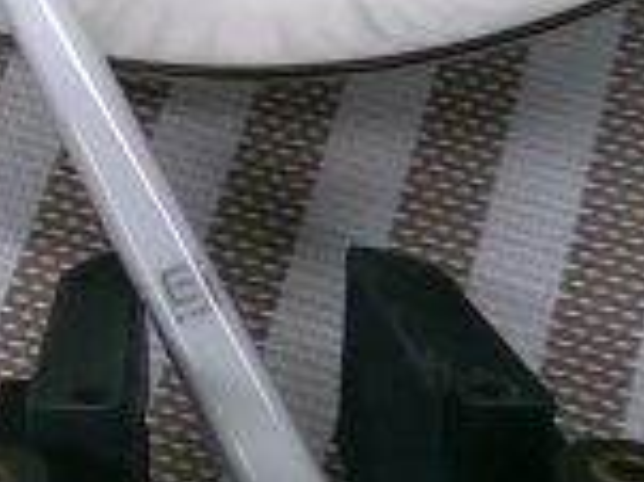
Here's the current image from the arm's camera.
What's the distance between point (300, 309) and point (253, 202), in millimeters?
16 mm
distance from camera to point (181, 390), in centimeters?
11.4 cm
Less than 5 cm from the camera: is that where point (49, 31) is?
nope
